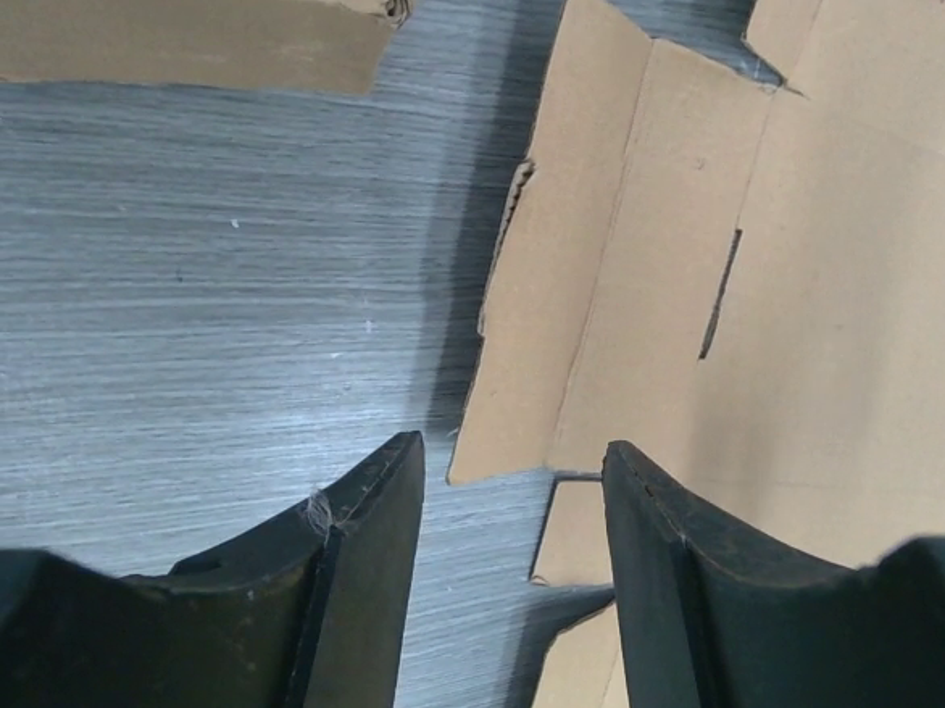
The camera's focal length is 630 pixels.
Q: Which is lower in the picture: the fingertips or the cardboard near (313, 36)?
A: the fingertips
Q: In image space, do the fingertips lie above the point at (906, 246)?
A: no
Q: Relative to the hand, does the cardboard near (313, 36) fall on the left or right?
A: left
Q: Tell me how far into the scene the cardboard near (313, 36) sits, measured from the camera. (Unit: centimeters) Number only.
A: 15.8
